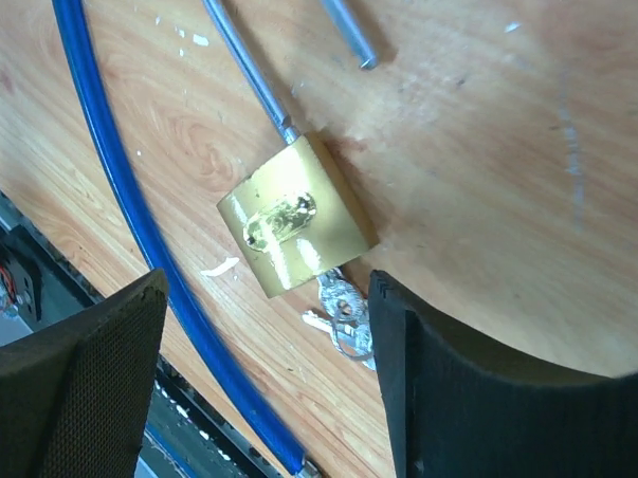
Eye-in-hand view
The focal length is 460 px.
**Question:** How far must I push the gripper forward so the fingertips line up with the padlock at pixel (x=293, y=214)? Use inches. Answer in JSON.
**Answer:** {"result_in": 1.1}

